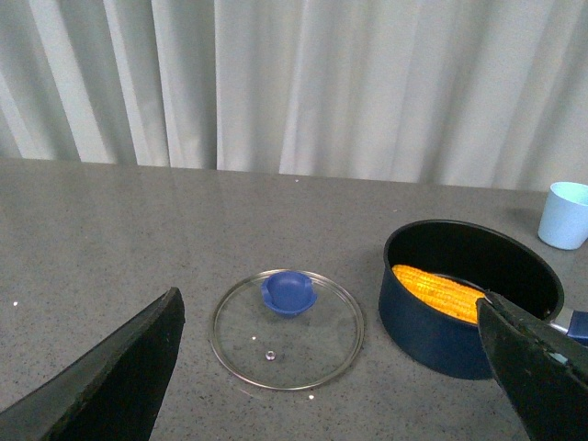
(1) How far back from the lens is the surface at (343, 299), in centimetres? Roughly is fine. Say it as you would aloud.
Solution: forty-four centimetres
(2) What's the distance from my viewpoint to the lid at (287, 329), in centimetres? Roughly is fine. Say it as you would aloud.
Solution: forty centimetres
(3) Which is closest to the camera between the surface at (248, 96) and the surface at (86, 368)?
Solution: the surface at (86, 368)
